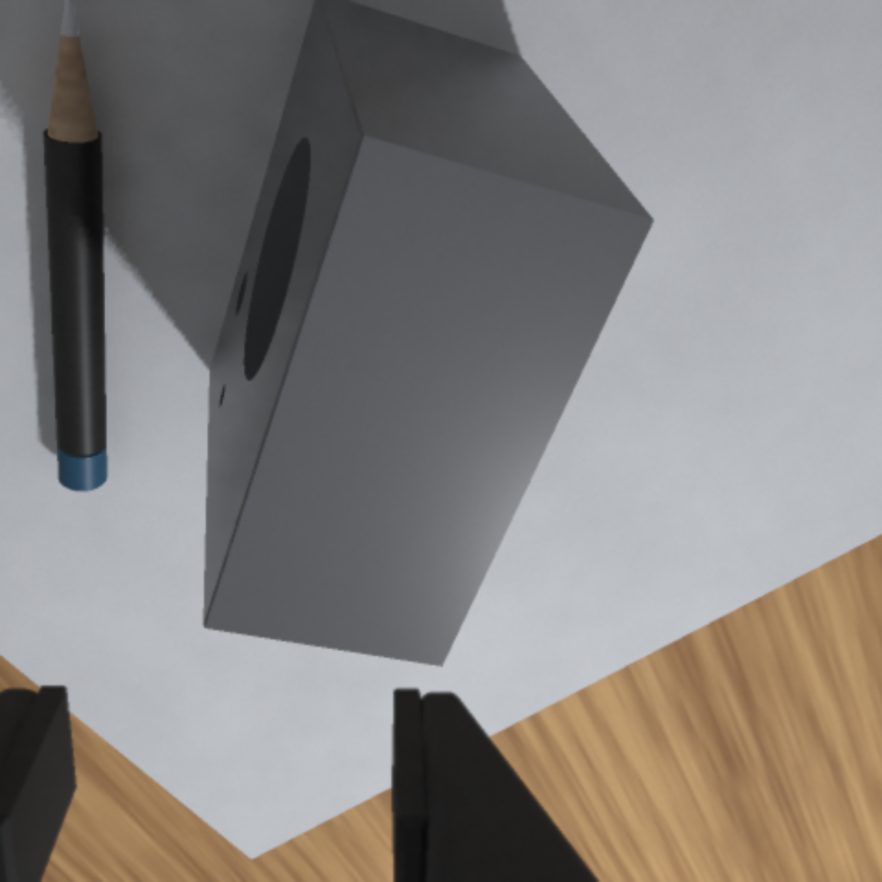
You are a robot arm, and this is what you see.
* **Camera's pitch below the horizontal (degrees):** 55
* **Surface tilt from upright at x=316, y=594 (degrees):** 90
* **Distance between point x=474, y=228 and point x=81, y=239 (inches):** 4.8
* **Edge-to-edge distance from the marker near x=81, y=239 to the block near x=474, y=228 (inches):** 1.0
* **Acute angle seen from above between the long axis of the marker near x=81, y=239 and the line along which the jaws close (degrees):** 84
